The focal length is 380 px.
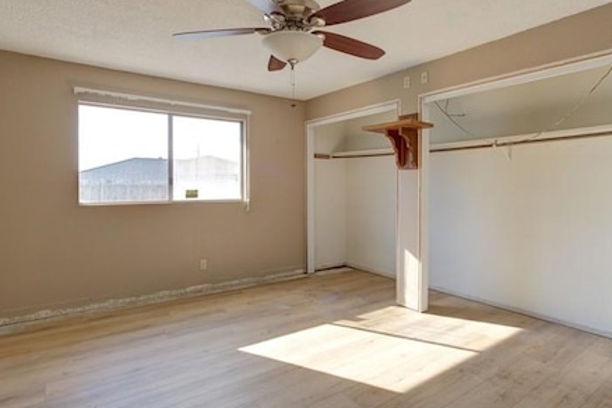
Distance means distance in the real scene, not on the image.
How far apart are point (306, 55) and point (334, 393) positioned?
2001mm

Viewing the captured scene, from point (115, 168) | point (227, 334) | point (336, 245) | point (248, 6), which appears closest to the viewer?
point (248, 6)

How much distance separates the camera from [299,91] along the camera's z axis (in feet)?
15.8

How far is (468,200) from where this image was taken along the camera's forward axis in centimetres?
415

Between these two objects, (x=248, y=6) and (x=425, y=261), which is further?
(x=425, y=261)

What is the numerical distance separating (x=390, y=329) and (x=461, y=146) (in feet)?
7.15

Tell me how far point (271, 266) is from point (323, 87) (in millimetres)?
2424

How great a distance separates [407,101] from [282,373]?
9.19ft

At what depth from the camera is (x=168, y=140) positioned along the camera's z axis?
4.29 metres

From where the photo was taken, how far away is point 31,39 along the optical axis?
312cm

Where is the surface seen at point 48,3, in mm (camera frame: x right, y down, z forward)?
(-1698, -1329, 2485)

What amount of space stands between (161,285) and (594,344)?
4.11m

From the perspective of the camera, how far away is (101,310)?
3.89 m

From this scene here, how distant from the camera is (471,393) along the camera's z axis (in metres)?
2.30

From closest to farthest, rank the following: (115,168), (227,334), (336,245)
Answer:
(227,334), (115,168), (336,245)

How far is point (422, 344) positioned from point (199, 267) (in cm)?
269

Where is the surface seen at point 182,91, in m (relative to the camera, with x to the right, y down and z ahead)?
(-1.41, -1.30, 4.31)

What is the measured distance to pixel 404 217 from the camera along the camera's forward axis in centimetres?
392

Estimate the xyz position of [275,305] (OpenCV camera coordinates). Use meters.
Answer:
(-0.31, 1.06, 4.01)

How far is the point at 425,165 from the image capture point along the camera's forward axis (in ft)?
12.3

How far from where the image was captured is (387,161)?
17.0 ft

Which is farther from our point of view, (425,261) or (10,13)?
(425,261)

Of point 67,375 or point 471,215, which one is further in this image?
point 471,215
